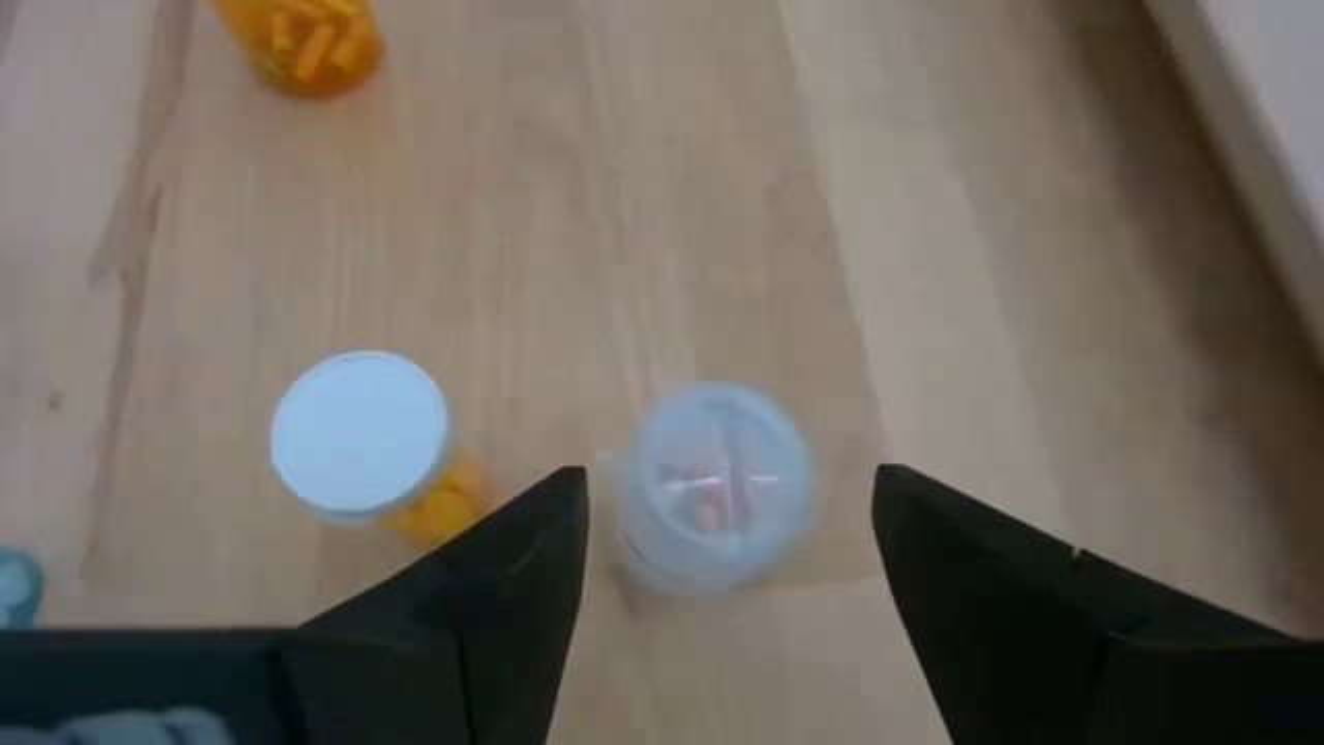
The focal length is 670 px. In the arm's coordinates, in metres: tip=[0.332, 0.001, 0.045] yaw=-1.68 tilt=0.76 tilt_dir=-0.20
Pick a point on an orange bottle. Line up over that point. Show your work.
Orange bottle: at (371, 439)
Spot straight below the gripper: (688, 542)
Error right in the image ≈ -0.057 m
Error up in the image ≈ 0.006 m
Image right, in the arm's axes = (cos(yaw), sin(yaw)) = (cos(-1.68), sin(-1.68)) = (-0.109, -0.994)
Image up, in the arm's axes = (-sin(yaw), cos(yaw)) = (0.994, -0.109)
Move = error right × image right + error up × image up = -0.057 × (-0.109, -0.994) + 0.006 × (0.994, -0.109) = (0.012, 0.056) m
Target = tip + move = (0.332, 0.001) + (0.012, 0.056) = (0.344, 0.057) m
Distance to move = √(0.012² + 0.056²) = 0.057 m
Lined up to begin with (within 0.02 m)? 0.057 ≥ 0.02, so no
